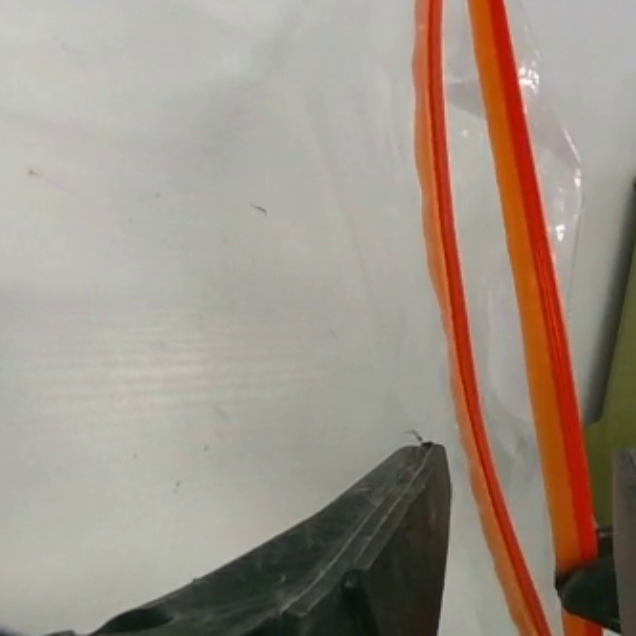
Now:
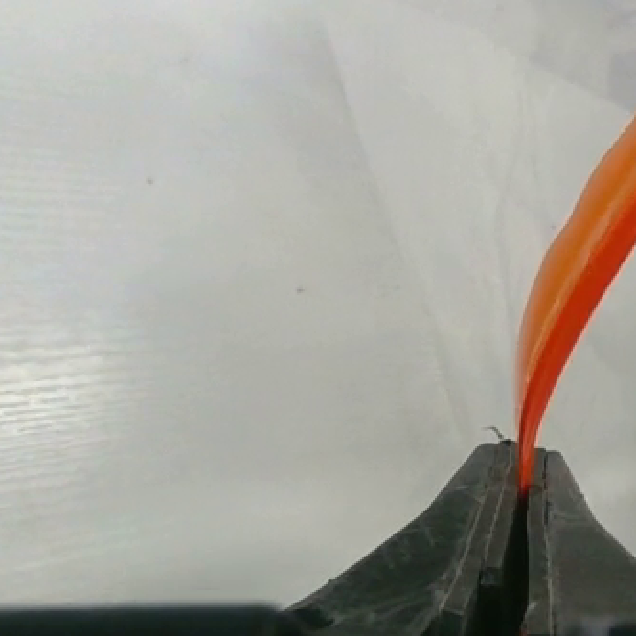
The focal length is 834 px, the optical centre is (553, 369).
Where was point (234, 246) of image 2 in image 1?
out of view
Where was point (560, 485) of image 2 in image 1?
on the gripper
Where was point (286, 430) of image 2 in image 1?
[2, 353]
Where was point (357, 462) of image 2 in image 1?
[97, 404]
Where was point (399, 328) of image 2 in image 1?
[157, 248]
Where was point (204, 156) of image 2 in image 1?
out of view
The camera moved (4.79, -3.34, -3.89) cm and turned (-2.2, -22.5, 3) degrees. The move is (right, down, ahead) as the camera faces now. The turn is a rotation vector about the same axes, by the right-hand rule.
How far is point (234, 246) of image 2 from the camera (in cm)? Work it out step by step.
Match in image 1: out of view, so can't triangulate
Estimated depth ≈ 33.2 cm
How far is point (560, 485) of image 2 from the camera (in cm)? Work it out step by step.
Match in image 1: it moves with the camera, so can't triangulate
Estimated depth ≈ 12.2 cm
